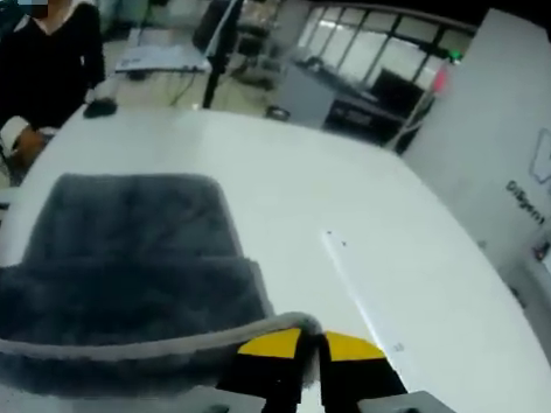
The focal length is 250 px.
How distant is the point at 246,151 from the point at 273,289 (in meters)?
0.355

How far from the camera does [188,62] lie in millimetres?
572

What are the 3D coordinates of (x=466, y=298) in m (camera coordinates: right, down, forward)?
(0.424, 0.205, 0.405)

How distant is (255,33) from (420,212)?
471.2 centimetres

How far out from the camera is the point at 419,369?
0.838ft

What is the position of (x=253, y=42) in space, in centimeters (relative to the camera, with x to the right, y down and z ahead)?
(-51.1, -315.2, 399.8)

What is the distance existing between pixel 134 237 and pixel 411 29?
4578 mm

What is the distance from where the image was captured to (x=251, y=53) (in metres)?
4.075

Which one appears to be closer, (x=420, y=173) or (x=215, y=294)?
(x=215, y=294)

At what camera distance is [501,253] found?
154.0cm

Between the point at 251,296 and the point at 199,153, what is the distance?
0.333m

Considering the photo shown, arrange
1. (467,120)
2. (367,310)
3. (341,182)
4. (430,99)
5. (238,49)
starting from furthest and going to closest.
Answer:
(238,49) > (430,99) > (467,120) > (341,182) > (367,310)

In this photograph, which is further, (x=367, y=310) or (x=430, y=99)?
(x=430, y=99)

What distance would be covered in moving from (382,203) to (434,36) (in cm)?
381.3

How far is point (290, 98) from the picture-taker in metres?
2.577

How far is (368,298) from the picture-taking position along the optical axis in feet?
1.123

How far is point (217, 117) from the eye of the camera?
0.666m

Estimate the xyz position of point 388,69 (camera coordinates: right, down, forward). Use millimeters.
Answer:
(1737, -2263, 3255)

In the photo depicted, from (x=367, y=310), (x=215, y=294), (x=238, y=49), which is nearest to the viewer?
(x=215, y=294)

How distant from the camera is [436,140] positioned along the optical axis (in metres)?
2.190

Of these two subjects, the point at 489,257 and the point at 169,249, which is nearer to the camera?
the point at 169,249

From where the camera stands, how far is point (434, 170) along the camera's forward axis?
7.288 ft

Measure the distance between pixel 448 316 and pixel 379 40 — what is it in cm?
476.3
